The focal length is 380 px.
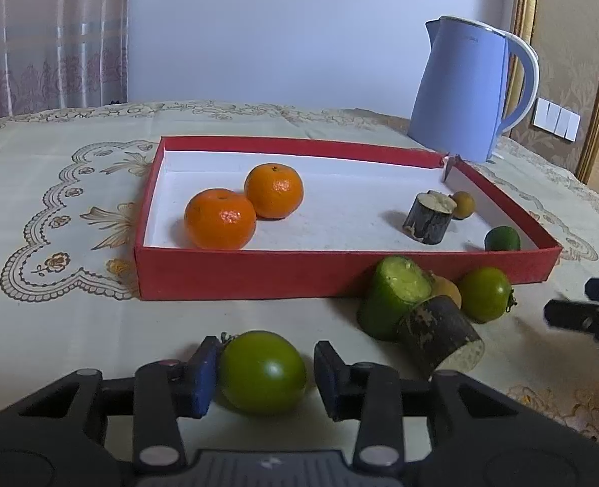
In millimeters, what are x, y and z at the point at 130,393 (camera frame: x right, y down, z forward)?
(-45, 40, 87)

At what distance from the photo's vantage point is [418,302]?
17.9cm

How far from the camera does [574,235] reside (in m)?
0.382

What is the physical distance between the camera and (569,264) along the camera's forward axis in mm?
312

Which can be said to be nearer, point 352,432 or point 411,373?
point 352,432

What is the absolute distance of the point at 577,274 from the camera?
0.295 metres

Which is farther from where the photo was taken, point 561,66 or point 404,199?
point 561,66

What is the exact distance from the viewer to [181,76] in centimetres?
112.8

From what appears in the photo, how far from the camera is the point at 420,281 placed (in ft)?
0.625

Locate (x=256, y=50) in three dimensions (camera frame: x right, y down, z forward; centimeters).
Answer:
(-12.4, -61.1, 106.9)

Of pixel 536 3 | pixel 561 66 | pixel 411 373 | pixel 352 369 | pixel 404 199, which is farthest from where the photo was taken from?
pixel 561 66

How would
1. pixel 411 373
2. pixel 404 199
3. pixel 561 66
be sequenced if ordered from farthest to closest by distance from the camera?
pixel 561 66
pixel 404 199
pixel 411 373

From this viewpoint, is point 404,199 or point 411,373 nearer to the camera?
point 411,373

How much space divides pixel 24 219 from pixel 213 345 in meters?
0.211

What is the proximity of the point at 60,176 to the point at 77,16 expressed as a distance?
37.52 inches

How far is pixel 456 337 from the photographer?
0.157 m

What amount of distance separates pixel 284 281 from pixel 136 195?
6.44 inches

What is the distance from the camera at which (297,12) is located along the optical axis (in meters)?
0.996

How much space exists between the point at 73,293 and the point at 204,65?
1.124 meters

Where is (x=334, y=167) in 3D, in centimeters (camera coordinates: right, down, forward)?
(3.6, -7.6, 36.9)

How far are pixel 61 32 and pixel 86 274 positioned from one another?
1.070 metres

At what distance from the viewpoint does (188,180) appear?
31.5 cm

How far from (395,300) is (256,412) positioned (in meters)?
0.088
